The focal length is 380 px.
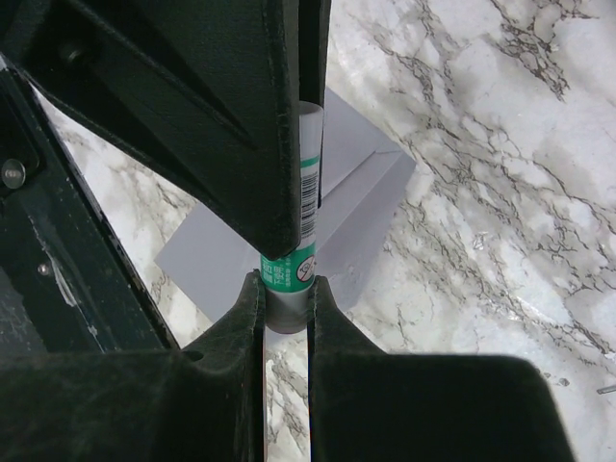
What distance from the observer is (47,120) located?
0.377 metres

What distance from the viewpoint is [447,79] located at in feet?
0.935

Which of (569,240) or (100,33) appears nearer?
(100,33)

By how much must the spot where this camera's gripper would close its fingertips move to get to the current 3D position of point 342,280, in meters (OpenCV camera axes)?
(0.029, 0.016, 0.139)

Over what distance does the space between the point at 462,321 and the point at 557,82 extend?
0.621 feet

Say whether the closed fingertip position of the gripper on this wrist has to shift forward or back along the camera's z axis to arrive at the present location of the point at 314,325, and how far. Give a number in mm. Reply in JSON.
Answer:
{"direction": "back", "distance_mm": 53}

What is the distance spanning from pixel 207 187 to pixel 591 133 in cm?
28.5

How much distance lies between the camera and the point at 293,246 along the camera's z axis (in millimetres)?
114

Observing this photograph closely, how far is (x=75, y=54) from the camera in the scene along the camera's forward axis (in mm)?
85

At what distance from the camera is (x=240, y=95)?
0.291 ft

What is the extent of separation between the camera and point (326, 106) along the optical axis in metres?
0.307

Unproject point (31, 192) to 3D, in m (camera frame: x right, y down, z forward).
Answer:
(-0.286, -0.042, 0.381)

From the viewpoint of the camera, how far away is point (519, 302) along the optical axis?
0.284m

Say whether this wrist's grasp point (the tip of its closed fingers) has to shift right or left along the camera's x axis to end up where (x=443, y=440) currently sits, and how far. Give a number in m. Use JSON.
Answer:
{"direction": "right", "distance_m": 0.016}

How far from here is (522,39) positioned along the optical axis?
271 mm

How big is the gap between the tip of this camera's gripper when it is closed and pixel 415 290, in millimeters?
179

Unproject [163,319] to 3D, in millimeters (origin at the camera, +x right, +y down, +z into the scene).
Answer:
(-141, 82, 359)

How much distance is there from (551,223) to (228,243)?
0.257m

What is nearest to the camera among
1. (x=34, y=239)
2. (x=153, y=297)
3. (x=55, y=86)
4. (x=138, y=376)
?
(x=138, y=376)

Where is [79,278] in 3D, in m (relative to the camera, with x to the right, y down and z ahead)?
(-0.233, 0.045, 0.376)

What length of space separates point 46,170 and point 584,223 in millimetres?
479

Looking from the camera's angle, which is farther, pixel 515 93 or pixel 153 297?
pixel 153 297

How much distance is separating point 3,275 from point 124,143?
1.376 feet

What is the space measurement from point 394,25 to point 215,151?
254 mm

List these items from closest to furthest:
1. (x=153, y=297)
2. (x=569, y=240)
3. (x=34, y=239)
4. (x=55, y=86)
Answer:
1. (x=55, y=86)
2. (x=569, y=240)
3. (x=153, y=297)
4. (x=34, y=239)

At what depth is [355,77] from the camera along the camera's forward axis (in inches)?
11.83

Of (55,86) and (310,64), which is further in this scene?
(310,64)
